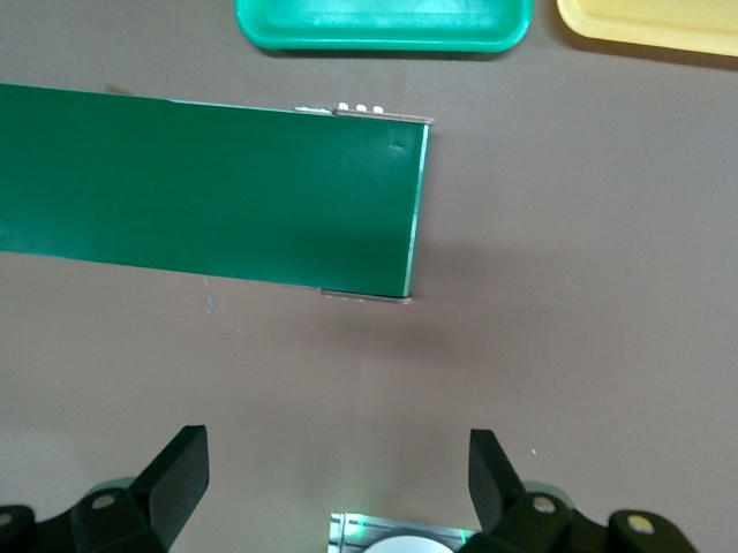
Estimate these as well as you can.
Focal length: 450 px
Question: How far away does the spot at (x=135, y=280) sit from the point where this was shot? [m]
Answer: 0.493 metres

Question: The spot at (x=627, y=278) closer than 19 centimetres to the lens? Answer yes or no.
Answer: no

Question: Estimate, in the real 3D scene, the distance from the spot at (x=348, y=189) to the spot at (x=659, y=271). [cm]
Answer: 32.5 centimetres

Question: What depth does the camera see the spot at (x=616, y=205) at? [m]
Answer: 0.432 metres

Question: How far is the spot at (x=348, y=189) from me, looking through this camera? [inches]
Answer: 14.8 inches

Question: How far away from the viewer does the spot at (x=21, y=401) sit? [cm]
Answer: 55.5 centimetres

